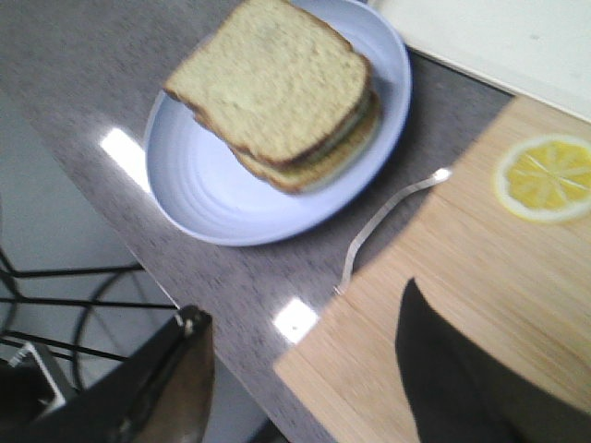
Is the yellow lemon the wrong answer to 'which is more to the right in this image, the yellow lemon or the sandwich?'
no
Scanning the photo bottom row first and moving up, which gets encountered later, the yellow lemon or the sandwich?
the sandwich
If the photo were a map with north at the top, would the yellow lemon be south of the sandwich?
yes
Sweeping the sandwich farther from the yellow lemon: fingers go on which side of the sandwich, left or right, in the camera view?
right
